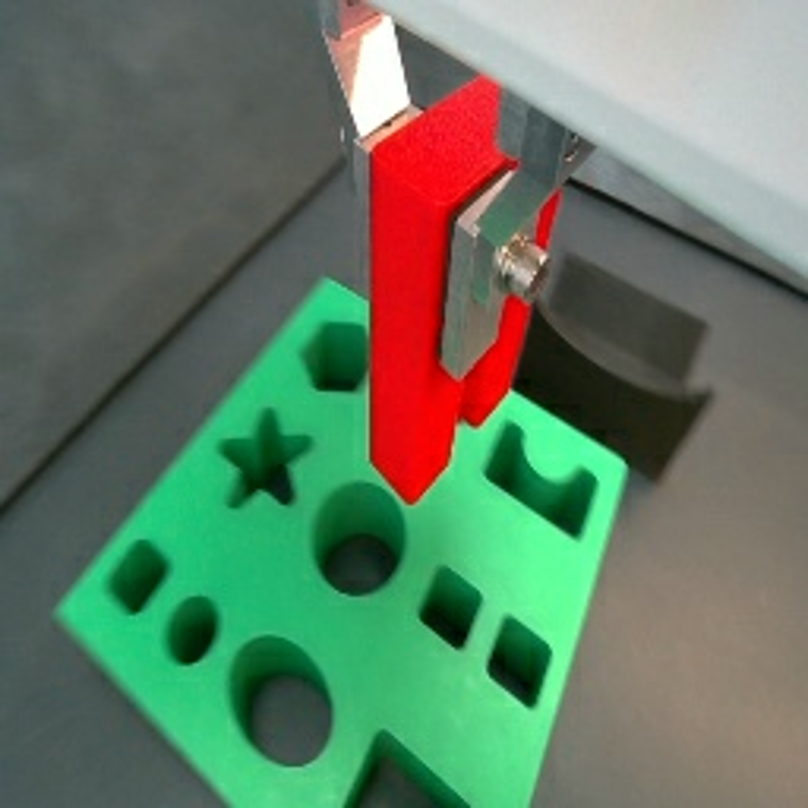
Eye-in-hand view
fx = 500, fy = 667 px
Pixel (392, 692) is 5.0 centimeters above the table.
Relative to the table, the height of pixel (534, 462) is 4.9 centimeters.
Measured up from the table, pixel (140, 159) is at 7.7 centimeters.
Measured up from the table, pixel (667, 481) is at 0.0 centimeters.
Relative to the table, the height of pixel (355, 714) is 5.0 centimeters.
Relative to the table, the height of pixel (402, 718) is 5.0 centimeters.
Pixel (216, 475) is 5.0 centimeters above the table.
